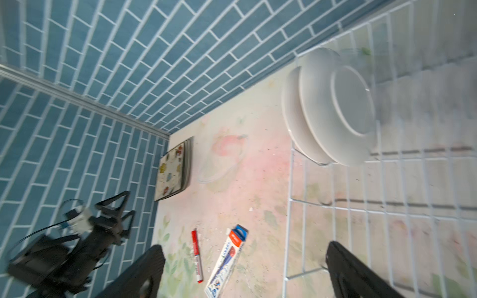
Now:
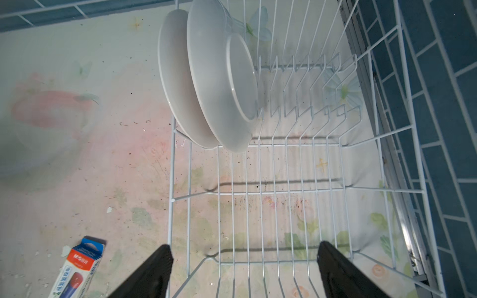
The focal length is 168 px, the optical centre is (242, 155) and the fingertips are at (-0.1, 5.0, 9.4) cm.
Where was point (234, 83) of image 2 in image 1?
[340, 106]
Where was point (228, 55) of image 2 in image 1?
[333, 86]
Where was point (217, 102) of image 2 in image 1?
[326, 124]
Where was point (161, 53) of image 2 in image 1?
[284, 97]
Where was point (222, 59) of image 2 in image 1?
[326, 90]
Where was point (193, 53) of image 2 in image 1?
[303, 93]
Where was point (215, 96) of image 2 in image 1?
[323, 120]
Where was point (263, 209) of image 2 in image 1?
[391, 233]
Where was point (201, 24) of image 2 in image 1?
[311, 70]
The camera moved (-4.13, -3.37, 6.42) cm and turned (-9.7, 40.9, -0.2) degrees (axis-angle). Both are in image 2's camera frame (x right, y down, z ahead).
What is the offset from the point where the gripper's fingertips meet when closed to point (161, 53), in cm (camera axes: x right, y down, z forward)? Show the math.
In image 1: (284, 97)
Lens distortion: small
With the camera's turn undone = (284, 97) rotated by (9.7, -40.9, 0.2) degrees = (155, 55)
Parallax in x = 155 - 161 = -6 px, too small to triangulate
Depth by eye ~ 18.8 cm
Right of the camera ~ -9.1 cm
Down from the camera ~ -10.8 cm
Offset = (right, down, depth) - fingertips = (-9.1, -10.8, 18.8) - (-0.1, 5.0, 9.4) = (-9.0, -15.8, 9.4) cm
Between the fingers? no
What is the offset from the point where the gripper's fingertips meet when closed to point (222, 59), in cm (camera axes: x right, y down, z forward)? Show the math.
In image 1: (326, 90)
Lens distortion: small
With the camera's turn undone = (326, 90) rotated by (9.7, -40.9, 0.2) degrees = (200, 61)
Parallax in x = 200 - 222 = -22 px
Pixels from centre = 200 - 242 = -42 px
Depth = (focal length * move right - pixels from centre * move ahead) / parallax = (168 * (-4.13) - (-42) * 6.42) / (-22) = (-693.84 - (-269.64)) / (-22) = -424.2 / (-22) = 19.3 cm
Right of the camera ~ -2.3 cm
Down from the camera ~ -10.4 cm
Offset = (right, down, depth) - fingertips = (-2.3, -10.4, 19.3) - (-0.1, 5.0, 9.4) = (-2.2, -15.4, 9.9) cm
Between the fingers? no
